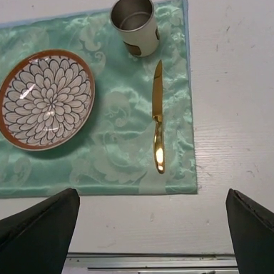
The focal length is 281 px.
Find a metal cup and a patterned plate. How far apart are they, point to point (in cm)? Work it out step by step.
Metal cup: pixel (134, 23), depth ≈ 51.1 cm
Patterned plate: pixel (45, 98), depth ≈ 55.2 cm
Offset across the image ≈ 22.2 cm
Depth offset = 55.2 - 51.1 = 4.1 cm
Straight-line distance = √(offset across the image² + depth offset²) = √(22.2² + 4.1²) = 22.6 cm
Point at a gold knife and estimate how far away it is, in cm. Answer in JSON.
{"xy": [158, 117], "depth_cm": 50.4}
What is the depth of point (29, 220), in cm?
9.8
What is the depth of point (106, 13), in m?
0.577
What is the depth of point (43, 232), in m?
0.108
